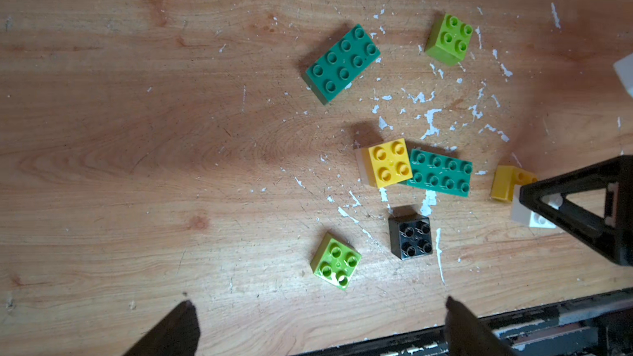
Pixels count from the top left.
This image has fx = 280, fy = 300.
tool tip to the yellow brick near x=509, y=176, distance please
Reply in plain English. Right now, the yellow brick near x=509, y=176 is 0.26 meters from the gripper tips.
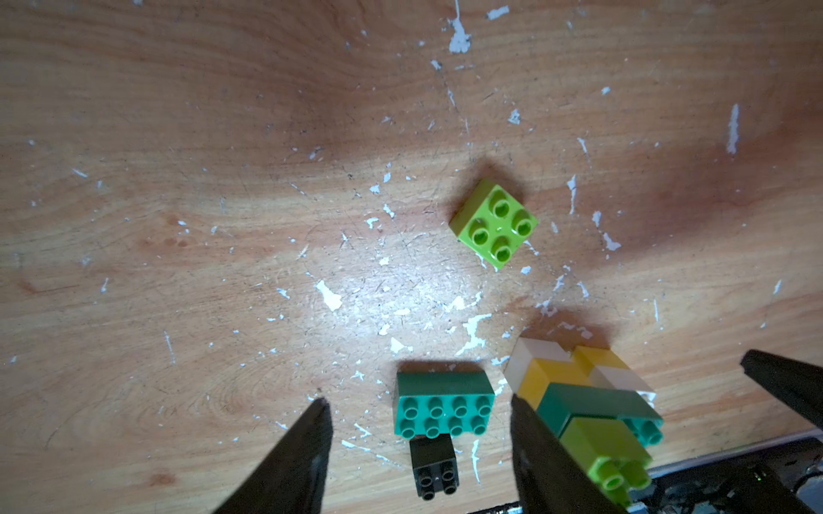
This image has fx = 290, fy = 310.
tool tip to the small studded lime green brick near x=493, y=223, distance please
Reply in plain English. Right now, the small studded lime green brick near x=493, y=223 is 0.09 meters from the gripper tips.
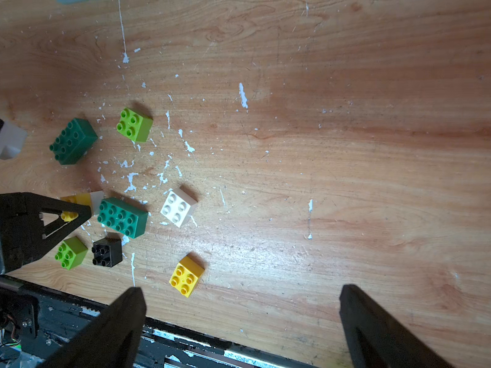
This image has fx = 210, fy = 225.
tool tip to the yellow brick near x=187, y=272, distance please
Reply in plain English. Right now, the yellow brick near x=187, y=272 is 0.19 meters from the gripper tips.
